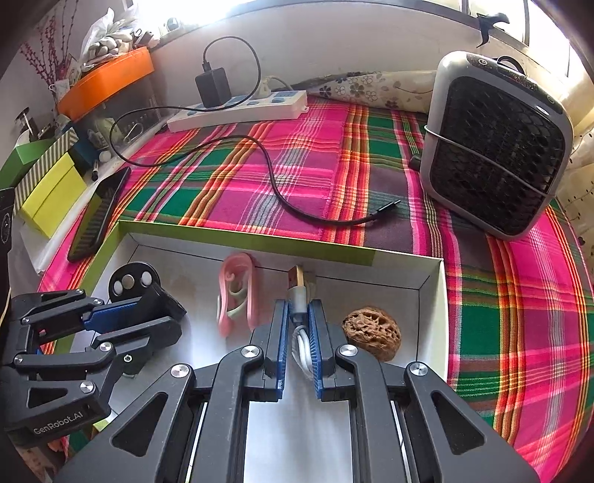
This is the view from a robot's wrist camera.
measured distance the surface at (394, 249) to the surface at (296, 423) = 4.9 inches
pixel of the walnut = (371, 333)
